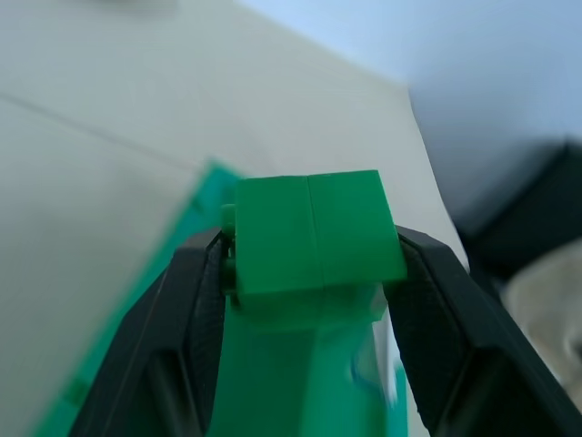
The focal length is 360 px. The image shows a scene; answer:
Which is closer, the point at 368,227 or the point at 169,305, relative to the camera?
the point at 169,305

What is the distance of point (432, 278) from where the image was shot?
7.0 cm

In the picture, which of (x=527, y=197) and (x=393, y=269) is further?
(x=527, y=197)

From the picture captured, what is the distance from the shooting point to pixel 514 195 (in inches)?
32.65

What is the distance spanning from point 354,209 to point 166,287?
48mm

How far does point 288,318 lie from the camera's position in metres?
0.094

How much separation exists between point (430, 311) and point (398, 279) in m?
0.013

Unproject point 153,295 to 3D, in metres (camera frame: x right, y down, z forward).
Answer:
(-0.025, 0.014, 0.067)

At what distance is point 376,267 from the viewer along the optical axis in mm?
82

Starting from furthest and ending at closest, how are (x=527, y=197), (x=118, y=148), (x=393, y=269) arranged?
1. (x=527, y=197)
2. (x=118, y=148)
3. (x=393, y=269)

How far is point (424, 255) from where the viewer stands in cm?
7.6

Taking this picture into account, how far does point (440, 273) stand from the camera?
70mm

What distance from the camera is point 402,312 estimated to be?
0.273 ft

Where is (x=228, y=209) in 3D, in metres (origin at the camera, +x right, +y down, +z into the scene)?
(-0.016, -0.002, 0.100)

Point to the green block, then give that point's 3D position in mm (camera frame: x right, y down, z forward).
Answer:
(313, 231), at (6, 3, 87)

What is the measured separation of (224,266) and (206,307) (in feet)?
0.056

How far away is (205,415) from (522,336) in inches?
2.36

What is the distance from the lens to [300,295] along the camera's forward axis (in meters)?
0.083
